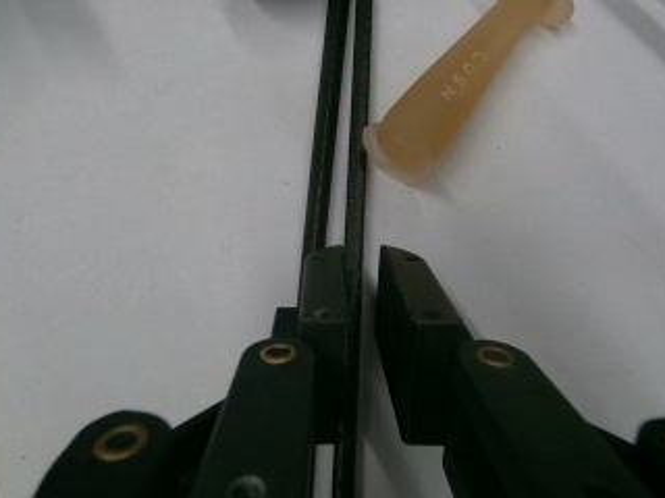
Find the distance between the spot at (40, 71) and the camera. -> 14.6 cm
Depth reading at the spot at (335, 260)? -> 9.1 cm
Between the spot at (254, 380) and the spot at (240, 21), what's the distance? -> 13.0 cm
